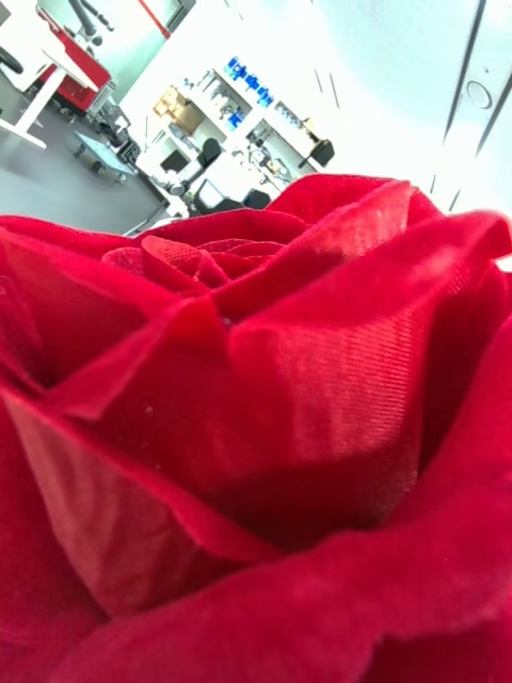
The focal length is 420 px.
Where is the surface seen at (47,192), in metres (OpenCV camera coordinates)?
(-1.631, -1.182, 3.284)

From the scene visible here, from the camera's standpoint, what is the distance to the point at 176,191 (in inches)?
85.82

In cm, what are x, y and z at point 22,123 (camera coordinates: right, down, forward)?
(-206.2, -195.6, 369.6)

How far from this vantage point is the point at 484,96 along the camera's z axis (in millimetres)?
2988

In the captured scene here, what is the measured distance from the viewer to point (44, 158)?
3707mm

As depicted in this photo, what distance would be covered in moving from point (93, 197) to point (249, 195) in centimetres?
257.4

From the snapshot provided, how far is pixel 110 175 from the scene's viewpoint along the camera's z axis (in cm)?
477.9

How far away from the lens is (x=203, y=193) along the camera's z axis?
203.7 cm

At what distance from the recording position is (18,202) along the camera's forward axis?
2.833 meters

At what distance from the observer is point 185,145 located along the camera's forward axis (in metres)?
4.796

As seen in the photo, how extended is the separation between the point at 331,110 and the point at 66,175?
295.7 centimetres

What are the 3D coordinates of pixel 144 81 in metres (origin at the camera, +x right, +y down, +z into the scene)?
(-1.256, -2.999, 4.768)

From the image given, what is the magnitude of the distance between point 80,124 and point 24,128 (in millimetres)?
1489

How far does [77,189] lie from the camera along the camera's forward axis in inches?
149.20

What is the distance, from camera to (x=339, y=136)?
4.732m
